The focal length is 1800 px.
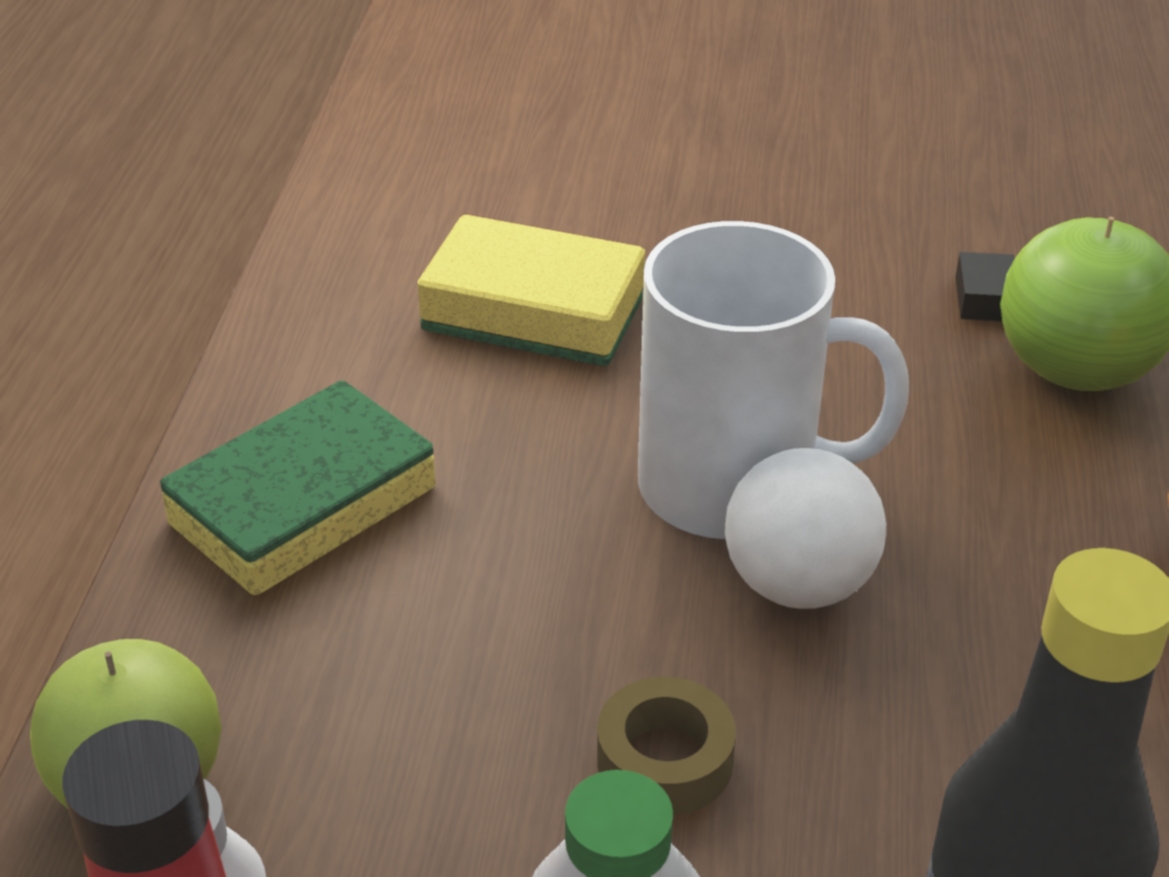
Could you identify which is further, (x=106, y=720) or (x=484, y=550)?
(x=484, y=550)

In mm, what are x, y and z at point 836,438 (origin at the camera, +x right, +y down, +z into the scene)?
(119, 0, 845)

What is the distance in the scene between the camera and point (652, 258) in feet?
2.482

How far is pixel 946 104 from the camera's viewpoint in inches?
42.59

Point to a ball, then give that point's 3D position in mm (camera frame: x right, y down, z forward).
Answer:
[805,528], at (88, 36, 716)

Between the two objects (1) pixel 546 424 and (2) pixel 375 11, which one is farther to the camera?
(2) pixel 375 11

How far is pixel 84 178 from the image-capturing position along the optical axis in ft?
7.363

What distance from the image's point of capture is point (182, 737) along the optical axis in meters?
0.407

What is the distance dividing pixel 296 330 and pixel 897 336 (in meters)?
0.303

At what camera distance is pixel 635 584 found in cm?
77.1

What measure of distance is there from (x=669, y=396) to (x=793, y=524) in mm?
80

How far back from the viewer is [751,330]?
71.8cm

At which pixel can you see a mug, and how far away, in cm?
(740,374), 73.2 cm

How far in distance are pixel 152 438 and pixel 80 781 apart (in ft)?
4.942

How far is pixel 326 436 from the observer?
0.804 metres

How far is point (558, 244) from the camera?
91.3cm

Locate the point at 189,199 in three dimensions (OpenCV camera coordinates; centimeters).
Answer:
(-48.6, -29.4, 221.0)

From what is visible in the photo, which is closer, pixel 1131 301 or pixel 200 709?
pixel 200 709

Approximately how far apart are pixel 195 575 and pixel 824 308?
291 millimetres
